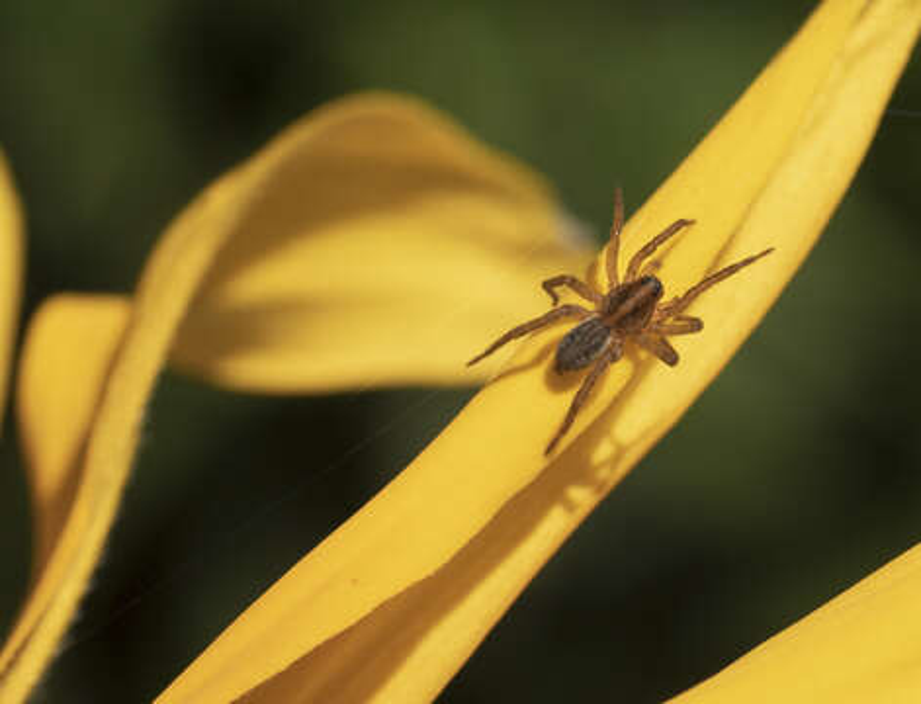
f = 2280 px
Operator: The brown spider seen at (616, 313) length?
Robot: Approximately 1.4 centimetres
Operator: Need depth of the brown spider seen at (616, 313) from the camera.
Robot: Approximately 11.0 centimetres
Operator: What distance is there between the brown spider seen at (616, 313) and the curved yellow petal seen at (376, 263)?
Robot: Approximately 1.2 centimetres
